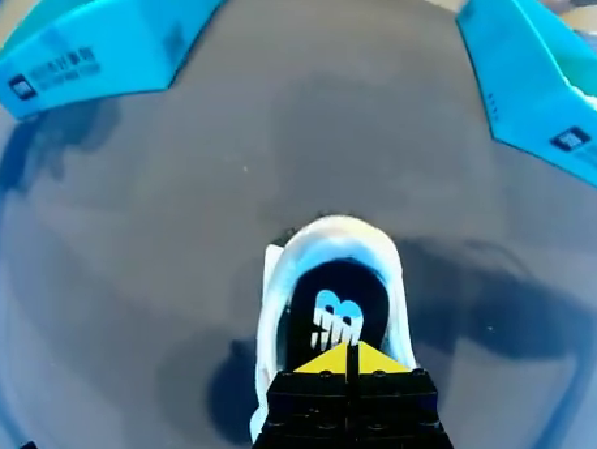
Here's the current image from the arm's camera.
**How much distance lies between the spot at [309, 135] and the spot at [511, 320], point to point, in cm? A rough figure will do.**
30

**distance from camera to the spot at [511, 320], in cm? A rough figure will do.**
23

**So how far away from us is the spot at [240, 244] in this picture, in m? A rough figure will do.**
0.23

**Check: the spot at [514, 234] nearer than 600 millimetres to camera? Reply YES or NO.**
YES

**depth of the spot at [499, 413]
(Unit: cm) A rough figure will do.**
20

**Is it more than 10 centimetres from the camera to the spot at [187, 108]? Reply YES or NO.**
YES

